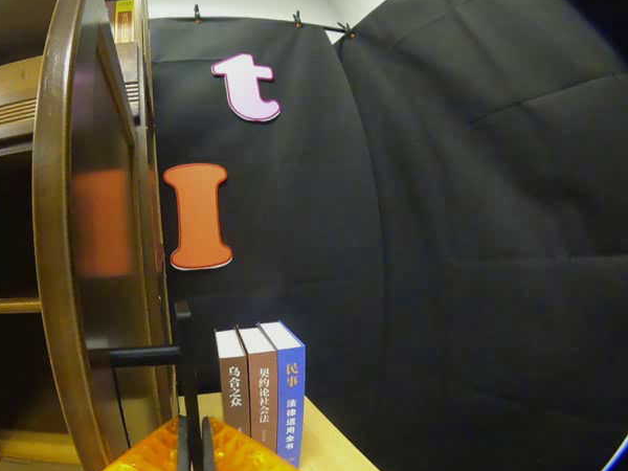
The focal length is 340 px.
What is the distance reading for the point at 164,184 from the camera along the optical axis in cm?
81.8

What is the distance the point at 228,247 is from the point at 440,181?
611 millimetres

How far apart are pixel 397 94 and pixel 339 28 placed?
513mm

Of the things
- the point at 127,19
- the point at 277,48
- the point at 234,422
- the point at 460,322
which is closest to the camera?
the point at 234,422

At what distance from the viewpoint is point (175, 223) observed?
2.692 feet

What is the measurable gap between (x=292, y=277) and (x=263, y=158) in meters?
0.389

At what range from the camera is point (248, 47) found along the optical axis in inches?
38.52

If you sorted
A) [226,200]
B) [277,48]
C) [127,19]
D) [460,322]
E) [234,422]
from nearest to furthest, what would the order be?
[234,422] → [127,19] → [460,322] → [226,200] → [277,48]

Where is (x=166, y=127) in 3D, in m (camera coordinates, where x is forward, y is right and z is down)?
(0.834, -0.387, -0.359)

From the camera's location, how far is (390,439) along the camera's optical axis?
33.97 inches

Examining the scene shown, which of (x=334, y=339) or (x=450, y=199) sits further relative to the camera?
(x=334, y=339)

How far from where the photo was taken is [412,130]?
91.2cm

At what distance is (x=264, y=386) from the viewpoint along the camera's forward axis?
1.371ft

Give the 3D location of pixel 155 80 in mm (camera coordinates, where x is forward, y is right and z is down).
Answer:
(834, -424, -553)

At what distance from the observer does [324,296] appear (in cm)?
95.2

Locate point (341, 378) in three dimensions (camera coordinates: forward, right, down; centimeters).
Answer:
(94.6, 11.7, 47.9)

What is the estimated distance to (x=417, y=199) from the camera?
917mm

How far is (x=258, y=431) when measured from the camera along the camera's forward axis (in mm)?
418

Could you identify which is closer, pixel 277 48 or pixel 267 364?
pixel 267 364

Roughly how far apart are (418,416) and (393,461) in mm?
214

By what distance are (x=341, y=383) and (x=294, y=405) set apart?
574mm

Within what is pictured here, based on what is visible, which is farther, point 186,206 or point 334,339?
point 334,339

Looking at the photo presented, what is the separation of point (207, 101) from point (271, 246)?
1.710 feet
